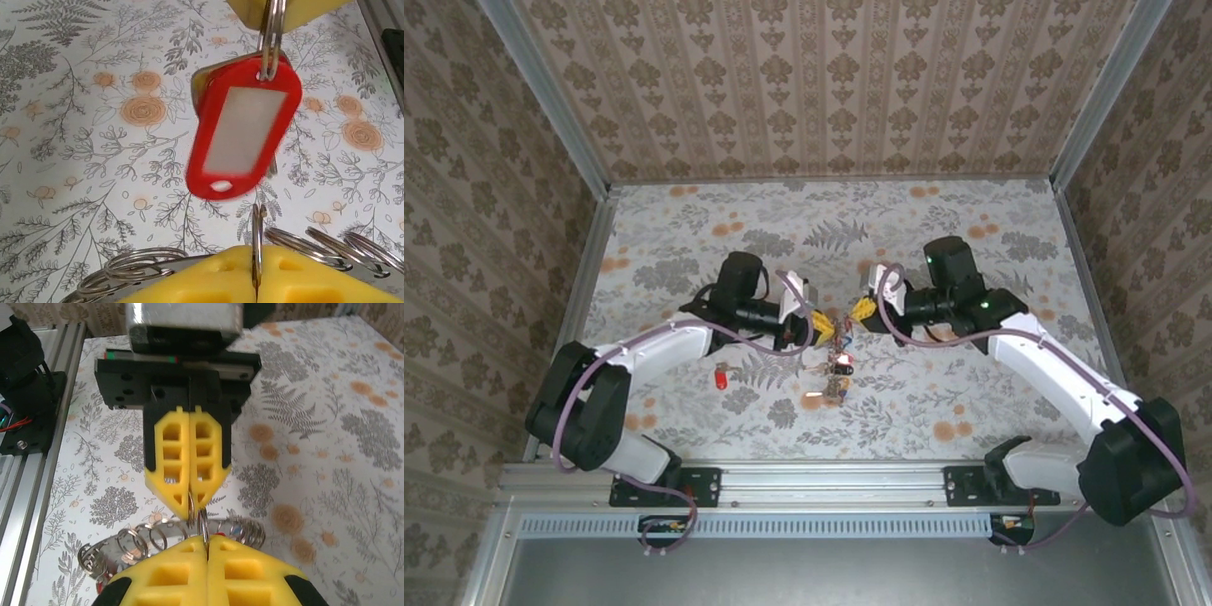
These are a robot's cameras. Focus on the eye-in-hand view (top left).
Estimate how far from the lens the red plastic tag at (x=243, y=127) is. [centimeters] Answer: 9.0
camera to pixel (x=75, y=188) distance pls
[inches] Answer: 11.7
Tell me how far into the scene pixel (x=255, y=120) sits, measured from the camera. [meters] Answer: 0.089
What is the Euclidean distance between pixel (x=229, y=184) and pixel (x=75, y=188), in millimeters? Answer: 219
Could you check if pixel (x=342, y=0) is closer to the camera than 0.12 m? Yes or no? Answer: Yes
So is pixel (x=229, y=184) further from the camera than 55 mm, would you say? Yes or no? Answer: Yes
